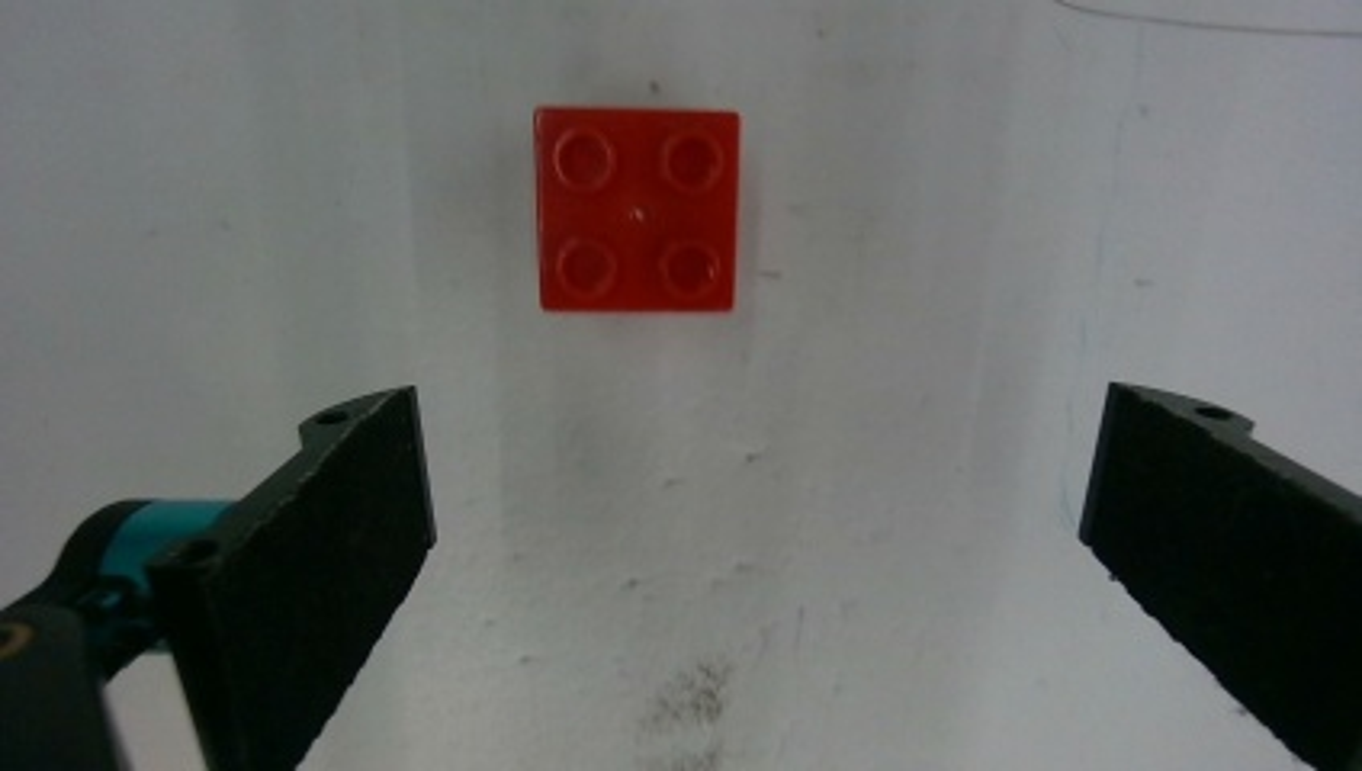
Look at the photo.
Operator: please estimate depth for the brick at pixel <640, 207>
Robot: The brick at pixel <640, 207> lies at roughly 12.7 centimetres from the camera.
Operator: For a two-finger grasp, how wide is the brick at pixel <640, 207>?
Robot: The estimated width of the brick at pixel <640, 207> is 3.6 centimetres.
